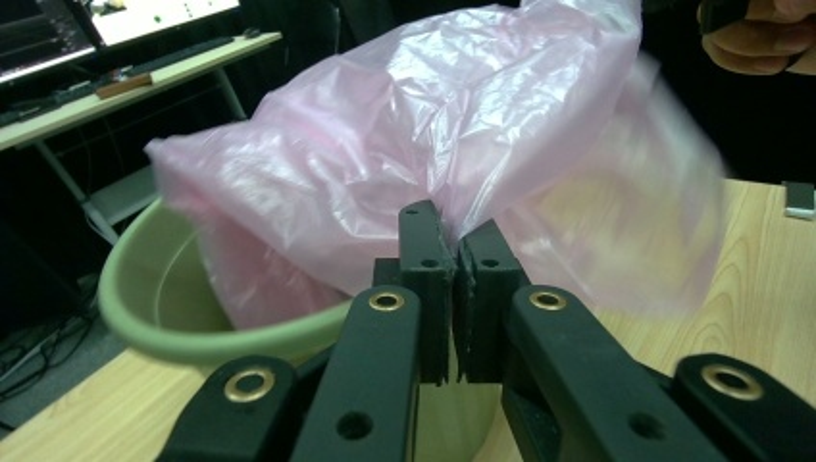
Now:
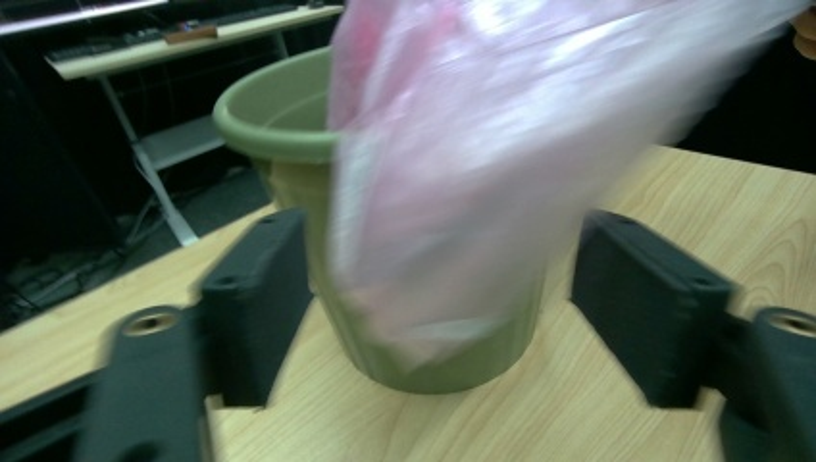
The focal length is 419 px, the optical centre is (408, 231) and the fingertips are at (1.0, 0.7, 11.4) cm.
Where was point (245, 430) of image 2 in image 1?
out of view
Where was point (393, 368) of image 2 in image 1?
out of view
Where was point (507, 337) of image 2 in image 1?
[462, 438]
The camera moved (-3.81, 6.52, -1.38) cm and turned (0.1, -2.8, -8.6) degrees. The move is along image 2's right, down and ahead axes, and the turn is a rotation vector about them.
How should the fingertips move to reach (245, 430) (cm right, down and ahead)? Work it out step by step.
Match in image 1: out of view, so can't triangulate
Depth by eye ≈ 28.0 cm
Right of the camera = (x - centre x) * depth / focal length = (245 - 408) * 28.0 / 419 = -10.9 cm
Down from the camera = (y - centre y) * depth / focal length = (430 - 231) * 28.0 / 419 = 13.3 cm
Offset = (right, down, depth) - fingertips = (-10.9, 13.3, 28.0) - (1.0, 0.7, 11.4) = (-11.9, 12.6, 16.6) cm
If I closed now, would that point be between the fingertips? no
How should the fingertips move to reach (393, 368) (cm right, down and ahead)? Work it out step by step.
Match in image 1: out of view, so can't triangulate
Depth by eye ≈ 27.6 cm
Right of the camera = (x - centre x) * depth / focal length = (393 - 408) * 27.6 / 419 = -1.0 cm
Down from the camera = (y - centre y) * depth / focal length = (368 - 231) * 27.6 / 419 = 9.0 cm
Offset = (right, down, depth) - fingertips = (-1.0, 9.0, 27.6) - (1.0, 0.7, 11.4) = (-2.0, 8.3, 16.2) cm
If I closed now, would that point be between the fingertips? no
